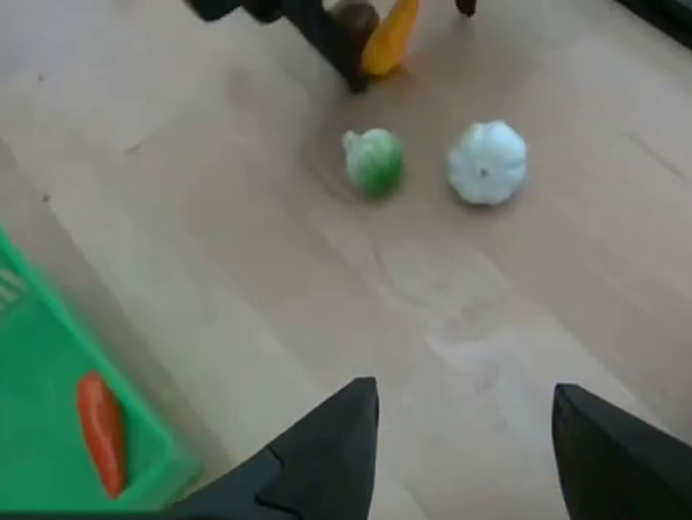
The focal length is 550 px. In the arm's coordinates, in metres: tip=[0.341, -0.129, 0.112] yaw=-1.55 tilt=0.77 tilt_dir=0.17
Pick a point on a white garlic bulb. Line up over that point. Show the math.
White garlic bulb: at (484, 161)
Going straight down, the gripper lands at: (487, 470)
Gap right in the picture ≈ 0.005 m
Gap up in the picture ≈ 0.125 m
Picture right, in the arm's axes = (cos(yaw), sin(yaw)) = (cos(-1.55), sin(-1.55)) = (0.021, -1.000)
Picture up, in the arm's axes = (-sin(yaw), cos(yaw)) = (1.000, 0.021)
Move = gap right × picture right + gap up × picture up = 0.005 × (0.021, -1.000) + 0.125 × (1.000, 0.021) = (0.125, -0.002) m
Goal = tip + move = (0.341, -0.129) + (0.125, -0.002) = (0.466, -0.131) m
Length of the move = √(0.125² + (-0.002)²) = 0.125 m
Lined up already (within 0.02 m)? 0.125 ≥ 0.02, so no
